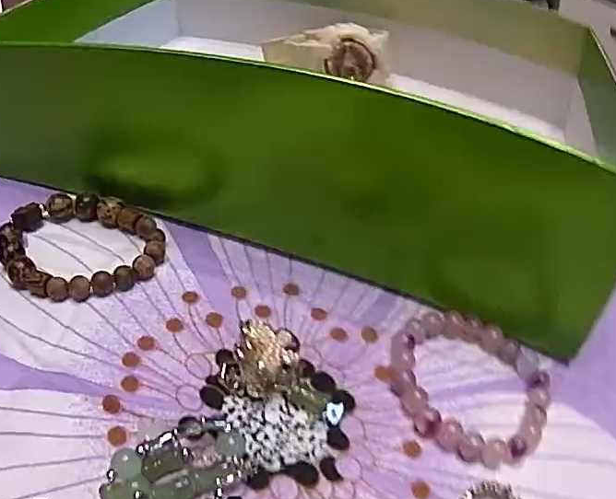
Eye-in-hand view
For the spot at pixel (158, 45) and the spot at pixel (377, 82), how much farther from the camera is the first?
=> 5.2 centimeters
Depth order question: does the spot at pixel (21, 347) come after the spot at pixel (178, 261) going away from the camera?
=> No
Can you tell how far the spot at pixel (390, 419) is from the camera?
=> 16.4 centimeters
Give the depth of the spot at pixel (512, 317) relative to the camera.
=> 18.9 centimeters
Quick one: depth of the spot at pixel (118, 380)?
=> 16.2 centimeters
